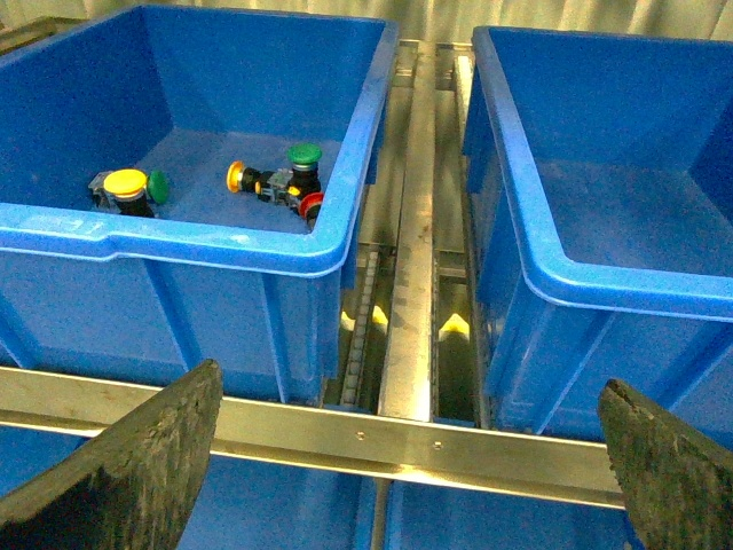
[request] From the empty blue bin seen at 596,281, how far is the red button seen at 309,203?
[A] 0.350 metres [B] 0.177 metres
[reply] A
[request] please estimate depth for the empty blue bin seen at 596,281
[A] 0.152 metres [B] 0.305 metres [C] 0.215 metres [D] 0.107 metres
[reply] C
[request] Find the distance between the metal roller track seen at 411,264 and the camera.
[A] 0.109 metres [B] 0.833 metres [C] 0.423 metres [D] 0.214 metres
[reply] C
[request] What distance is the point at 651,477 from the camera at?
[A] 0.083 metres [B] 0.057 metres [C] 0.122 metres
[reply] A
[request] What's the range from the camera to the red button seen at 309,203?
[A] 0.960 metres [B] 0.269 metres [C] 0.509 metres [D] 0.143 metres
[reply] C
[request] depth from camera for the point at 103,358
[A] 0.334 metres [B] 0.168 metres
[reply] A
